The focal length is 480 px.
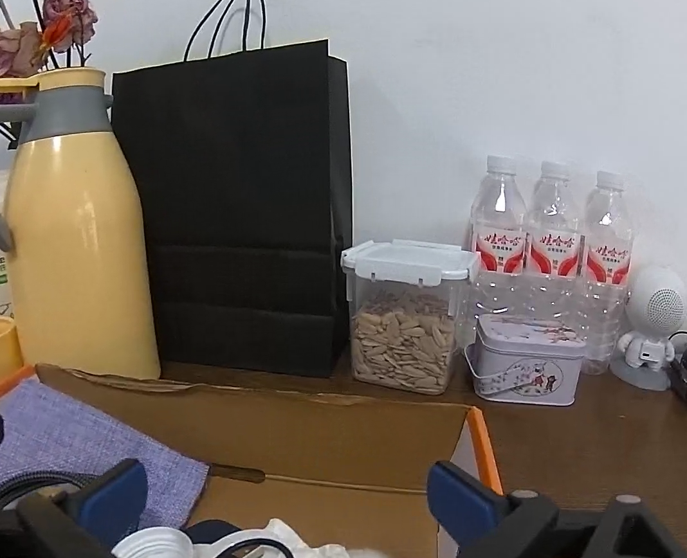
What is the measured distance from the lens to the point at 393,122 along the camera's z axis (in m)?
0.526

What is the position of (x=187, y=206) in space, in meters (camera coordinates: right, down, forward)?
(-0.160, -0.079, 0.478)

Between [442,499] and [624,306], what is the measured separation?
0.473 m

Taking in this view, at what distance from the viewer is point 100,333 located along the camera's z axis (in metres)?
0.380

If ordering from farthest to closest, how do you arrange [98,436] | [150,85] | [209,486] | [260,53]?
[150,85], [260,53], [209,486], [98,436]

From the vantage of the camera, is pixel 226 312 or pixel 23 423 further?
pixel 226 312

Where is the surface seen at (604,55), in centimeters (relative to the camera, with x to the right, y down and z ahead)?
(30.9, -27.2, 45.7)

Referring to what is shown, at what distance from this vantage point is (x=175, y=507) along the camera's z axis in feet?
0.848

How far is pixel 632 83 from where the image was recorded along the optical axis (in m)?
0.458

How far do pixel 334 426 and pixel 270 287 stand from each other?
0.209 m

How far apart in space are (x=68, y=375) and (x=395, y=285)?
0.285 meters

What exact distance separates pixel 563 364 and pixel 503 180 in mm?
202

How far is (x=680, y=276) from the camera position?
0.497 meters

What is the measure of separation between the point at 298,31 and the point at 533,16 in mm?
274

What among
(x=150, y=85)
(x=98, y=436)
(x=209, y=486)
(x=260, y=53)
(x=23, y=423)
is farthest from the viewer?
(x=150, y=85)

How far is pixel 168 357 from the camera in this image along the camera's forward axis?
510mm

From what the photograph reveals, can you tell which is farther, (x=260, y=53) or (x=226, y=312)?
(x=226, y=312)

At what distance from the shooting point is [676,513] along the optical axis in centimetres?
26.0

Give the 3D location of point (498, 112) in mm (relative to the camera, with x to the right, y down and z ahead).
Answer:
(177, -191, 501)

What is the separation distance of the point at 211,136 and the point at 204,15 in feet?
0.679

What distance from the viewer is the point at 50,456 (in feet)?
0.764

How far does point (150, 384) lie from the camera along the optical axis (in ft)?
0.996
